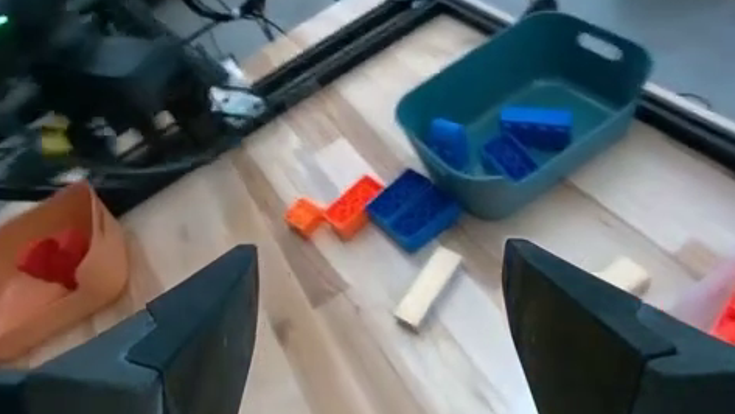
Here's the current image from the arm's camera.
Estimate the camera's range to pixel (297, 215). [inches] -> Roughly 21.4 inches from the viewpoint.
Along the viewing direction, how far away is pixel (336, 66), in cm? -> Maybe 69.4 centimetres.
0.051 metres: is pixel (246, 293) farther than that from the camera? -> yes
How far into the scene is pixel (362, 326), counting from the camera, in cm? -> Approximately 45.9 centimetres.
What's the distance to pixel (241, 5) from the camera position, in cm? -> Pixel (241, 5) sits about 151.0 centimetres away.
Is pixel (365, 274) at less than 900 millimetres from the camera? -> yes
